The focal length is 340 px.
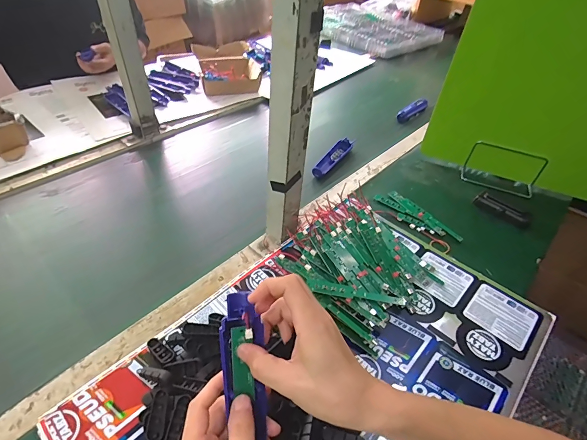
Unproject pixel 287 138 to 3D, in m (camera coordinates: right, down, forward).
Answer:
(-0.008, -0.109, 0.445)

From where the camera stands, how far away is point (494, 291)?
1.723 feet

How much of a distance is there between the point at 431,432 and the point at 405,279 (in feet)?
0.88

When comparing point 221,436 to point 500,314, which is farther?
point 500,314

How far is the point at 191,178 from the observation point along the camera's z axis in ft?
2.41

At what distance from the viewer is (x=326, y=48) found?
4.818 ft

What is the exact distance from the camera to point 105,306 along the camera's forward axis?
528 millimetres

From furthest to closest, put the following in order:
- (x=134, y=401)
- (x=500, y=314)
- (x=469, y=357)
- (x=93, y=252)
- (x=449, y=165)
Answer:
1. (x=449, y=165)
2. (x=93, y=252)
3. (x=500, y=314)
4. (x=469, y=357)
5. (x=134, y=401)

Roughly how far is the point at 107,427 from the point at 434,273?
1.598 feet

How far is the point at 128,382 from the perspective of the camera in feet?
1.30

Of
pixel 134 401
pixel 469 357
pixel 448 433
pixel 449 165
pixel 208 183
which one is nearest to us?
pixel 448 433

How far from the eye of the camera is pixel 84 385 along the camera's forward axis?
1.269 feet

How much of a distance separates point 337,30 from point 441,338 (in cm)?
149.5

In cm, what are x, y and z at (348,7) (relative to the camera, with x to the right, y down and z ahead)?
(31.8, -124.1, 195.5)

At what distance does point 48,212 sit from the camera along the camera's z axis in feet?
2.01

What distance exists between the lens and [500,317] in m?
0.49

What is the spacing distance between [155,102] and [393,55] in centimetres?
103.2

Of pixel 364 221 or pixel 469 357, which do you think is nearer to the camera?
pixel 469 357

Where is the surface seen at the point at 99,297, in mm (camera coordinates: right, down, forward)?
(-309, 124, 534)

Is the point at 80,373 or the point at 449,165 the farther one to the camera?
the point at 449,165

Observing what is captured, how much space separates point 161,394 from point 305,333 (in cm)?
19.7

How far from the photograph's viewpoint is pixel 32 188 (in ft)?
2.15

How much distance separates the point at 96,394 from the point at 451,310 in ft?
1.58
